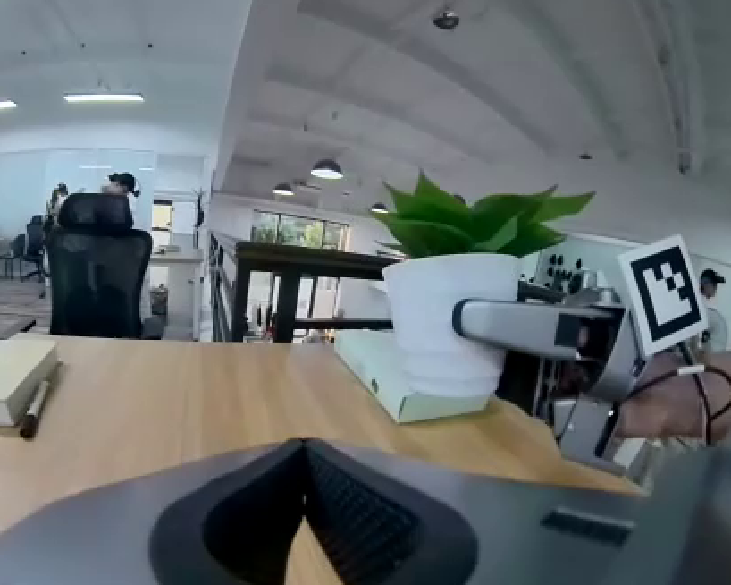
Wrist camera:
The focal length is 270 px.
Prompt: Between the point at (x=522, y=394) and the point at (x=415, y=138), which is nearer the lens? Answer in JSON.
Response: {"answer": "point at (x=522, y=394)"}

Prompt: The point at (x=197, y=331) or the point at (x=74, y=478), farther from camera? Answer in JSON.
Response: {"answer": "point at (x=197, y=331)"}

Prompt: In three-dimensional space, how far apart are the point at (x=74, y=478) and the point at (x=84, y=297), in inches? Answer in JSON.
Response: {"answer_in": 44.3}

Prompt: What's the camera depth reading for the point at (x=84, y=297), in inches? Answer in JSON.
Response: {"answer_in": 31.0}

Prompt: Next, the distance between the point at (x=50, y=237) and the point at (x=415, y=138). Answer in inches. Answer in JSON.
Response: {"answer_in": 230.3}

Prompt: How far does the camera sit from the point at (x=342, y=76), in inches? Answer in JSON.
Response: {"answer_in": 137.4}

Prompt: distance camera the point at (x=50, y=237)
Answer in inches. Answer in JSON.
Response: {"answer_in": 26.1}

